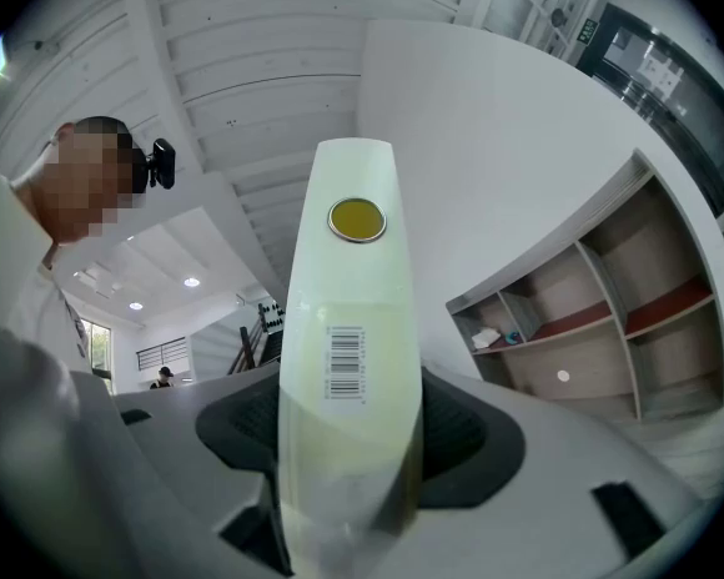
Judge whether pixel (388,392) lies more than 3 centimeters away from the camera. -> Yes.
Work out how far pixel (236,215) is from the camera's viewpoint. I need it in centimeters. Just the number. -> 148.5
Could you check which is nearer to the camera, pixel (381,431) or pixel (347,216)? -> pixel (381,431)
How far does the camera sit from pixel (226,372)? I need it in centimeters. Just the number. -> 298.5
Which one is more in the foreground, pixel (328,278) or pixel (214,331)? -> pixel (328,278)
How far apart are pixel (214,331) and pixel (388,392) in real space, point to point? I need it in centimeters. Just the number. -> 429.7
